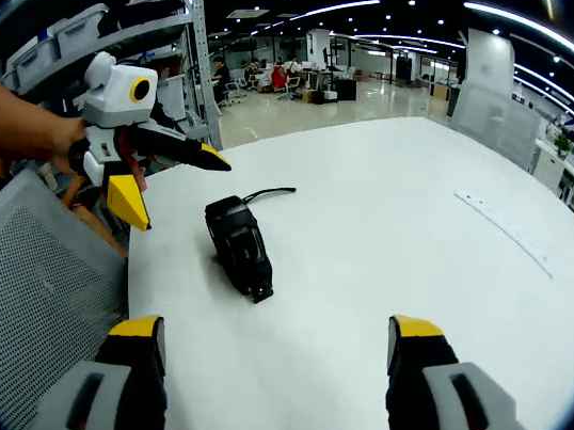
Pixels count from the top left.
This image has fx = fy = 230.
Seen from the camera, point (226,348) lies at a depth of 7.3 inches.
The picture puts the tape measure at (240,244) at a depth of 8.3 inches.
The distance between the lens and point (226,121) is 143.9 inches.
